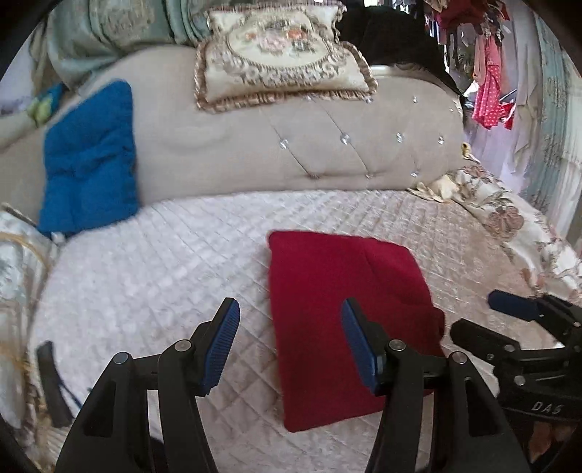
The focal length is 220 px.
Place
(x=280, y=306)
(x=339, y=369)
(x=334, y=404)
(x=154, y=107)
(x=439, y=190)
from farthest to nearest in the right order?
(x=439, y=190) → (x=154, y=107) → (x=280, y=306) → (x=339, y=369) → (x=334, y=404)

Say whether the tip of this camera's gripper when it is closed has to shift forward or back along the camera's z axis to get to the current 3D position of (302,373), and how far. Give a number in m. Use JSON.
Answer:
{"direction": "forward", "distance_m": 0.053}

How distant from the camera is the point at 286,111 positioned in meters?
0.496

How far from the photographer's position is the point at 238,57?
391mm

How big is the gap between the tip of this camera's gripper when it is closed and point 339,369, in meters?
0.105

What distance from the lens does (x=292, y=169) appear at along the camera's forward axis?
558 millimetres

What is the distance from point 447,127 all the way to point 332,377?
74.5 cm

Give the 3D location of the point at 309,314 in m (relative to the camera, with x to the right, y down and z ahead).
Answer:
(0.019, 0.075, 0.227)

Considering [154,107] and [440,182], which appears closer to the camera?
[154,107]

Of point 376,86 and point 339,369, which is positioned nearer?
point 339,369

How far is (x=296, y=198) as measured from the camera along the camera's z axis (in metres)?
0.551

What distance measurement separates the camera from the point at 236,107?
19.18 inches

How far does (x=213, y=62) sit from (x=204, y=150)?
24.9 cm

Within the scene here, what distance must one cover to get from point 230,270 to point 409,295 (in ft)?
0.888

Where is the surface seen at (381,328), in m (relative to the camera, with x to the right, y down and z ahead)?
(0.040, 0.037, 0.088)

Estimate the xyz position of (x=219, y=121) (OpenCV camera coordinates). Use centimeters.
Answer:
(-18.8, -32.0, 50.1)

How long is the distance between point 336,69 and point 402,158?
0.306 metres

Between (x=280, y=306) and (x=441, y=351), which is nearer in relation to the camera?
(x=441, y=351)

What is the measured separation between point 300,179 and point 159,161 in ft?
1.373

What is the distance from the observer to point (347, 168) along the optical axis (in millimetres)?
555

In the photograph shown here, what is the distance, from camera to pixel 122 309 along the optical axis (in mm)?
283

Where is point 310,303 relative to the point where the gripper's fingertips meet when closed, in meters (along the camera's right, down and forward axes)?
(0.021, 0.030, 0.107)

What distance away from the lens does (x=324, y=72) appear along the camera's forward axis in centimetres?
42.9

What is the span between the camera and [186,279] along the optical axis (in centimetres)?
34.4

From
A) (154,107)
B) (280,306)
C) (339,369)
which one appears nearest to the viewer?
(339,369)

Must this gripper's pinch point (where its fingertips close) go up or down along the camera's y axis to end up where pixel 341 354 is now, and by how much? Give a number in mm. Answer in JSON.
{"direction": "down", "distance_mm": 70}

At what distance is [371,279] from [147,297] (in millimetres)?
342
